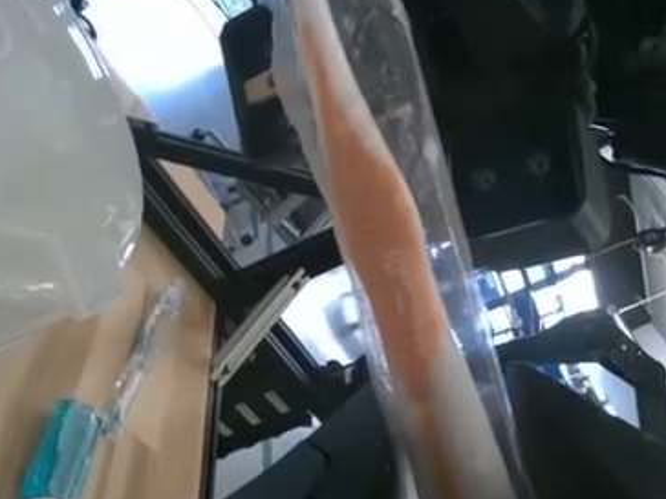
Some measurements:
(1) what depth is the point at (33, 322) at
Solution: 110 mm.
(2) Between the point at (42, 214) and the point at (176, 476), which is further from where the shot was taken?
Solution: The point at (176, 476).
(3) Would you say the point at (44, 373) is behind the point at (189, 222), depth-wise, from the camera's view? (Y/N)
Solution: N.
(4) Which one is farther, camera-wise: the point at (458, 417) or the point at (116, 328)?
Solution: The point at (116, 328).
